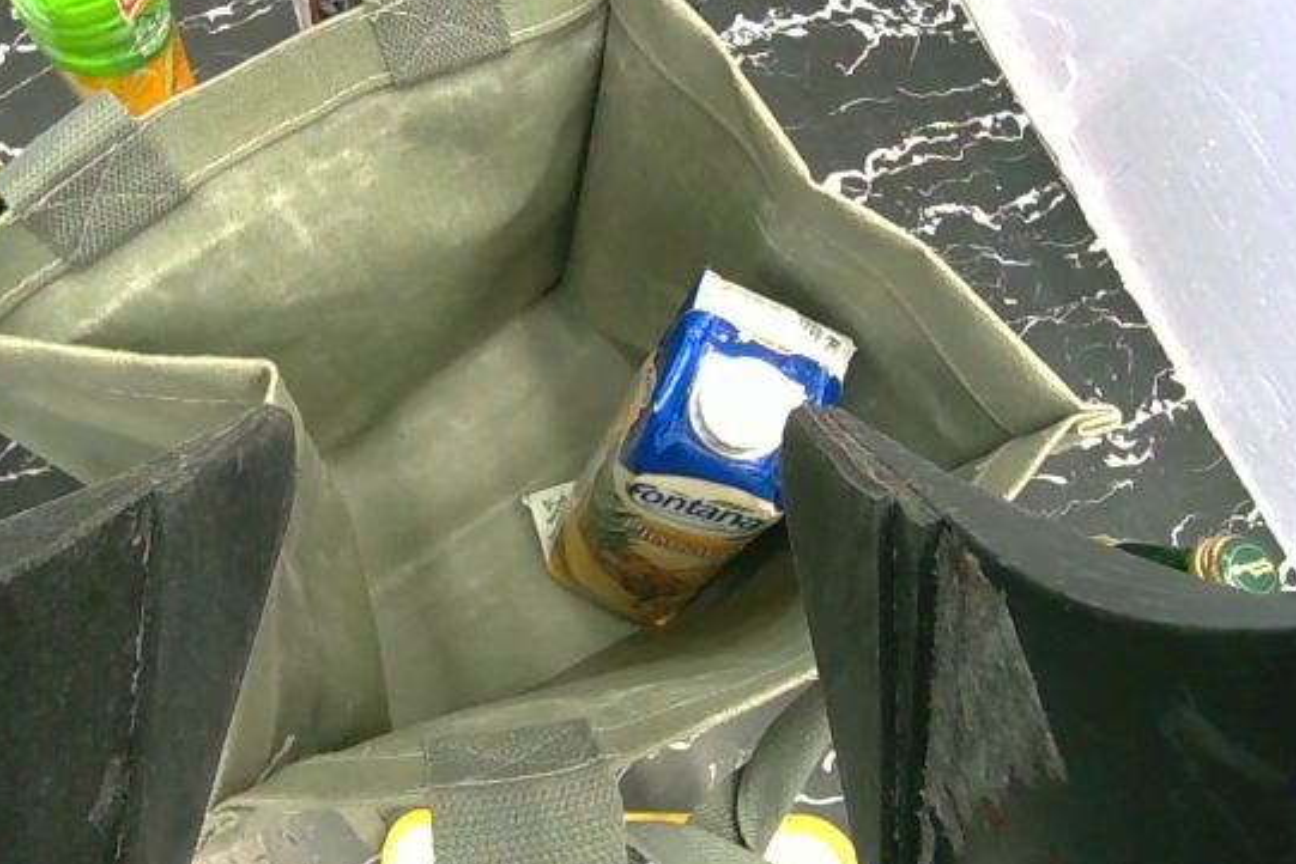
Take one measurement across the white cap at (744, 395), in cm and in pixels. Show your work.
Physical span ≈ 3.2 cm
Endpoints: (715, 449), (764, 361)
Span in pixels = sqrt((764 - 715)^2 + (449 - 361)^2) = 101 px
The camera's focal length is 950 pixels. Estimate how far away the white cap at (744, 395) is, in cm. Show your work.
Distance from the camera = focal length * physical span / span in pixels = 950 * 3.2 / 101 = 30.1 cm
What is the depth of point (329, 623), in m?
0.298
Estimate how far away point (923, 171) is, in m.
0.642
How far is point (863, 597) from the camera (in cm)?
11.0
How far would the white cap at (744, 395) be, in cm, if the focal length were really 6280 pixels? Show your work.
Distance from the camera = focal length * physical span / span in pixels = 6280 * 3.2 / 101 = 199.0 cm
